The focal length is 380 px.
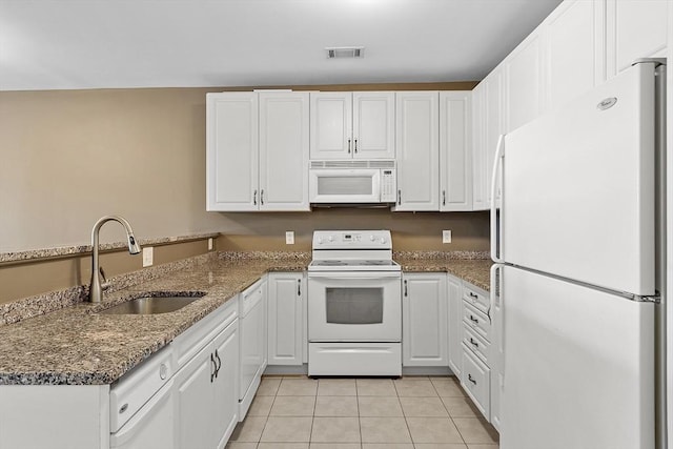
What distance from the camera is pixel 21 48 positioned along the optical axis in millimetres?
2994

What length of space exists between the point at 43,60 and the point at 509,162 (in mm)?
3740

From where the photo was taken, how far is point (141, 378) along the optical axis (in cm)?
107

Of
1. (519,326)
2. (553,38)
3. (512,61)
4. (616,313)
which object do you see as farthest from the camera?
(512,61)

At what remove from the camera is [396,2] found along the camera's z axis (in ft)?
7.62

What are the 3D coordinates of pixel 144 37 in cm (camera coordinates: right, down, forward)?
(-141, -137, 279)

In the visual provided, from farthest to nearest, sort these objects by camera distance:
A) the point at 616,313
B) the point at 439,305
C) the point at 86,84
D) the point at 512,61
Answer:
1. the point at 86,84
2. the point at 439,305
3. the point at 512,61
4. the point at 616,313

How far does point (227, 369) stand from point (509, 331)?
139 centimetres

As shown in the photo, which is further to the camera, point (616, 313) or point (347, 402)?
point (347, 402)

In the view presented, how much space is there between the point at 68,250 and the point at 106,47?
6.88 ft

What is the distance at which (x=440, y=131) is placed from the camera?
3.33 metres

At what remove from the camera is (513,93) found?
249 centimetres

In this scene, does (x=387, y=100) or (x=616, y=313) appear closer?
(x=616, y=313)

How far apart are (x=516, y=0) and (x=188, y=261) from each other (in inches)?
111

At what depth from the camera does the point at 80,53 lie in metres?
3.06

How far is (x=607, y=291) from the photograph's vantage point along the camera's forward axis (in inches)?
39.5

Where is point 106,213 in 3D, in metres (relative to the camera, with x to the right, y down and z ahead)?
(-2.28, -0.10, 3.78)

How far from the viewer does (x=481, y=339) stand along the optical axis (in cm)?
241

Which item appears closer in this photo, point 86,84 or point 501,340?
point 501,340

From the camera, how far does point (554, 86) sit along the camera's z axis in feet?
6.53

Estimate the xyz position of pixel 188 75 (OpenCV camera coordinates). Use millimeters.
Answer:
(-1344, -1358, 3463)

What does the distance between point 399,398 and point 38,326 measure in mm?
2240

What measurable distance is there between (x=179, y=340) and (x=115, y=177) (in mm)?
3027
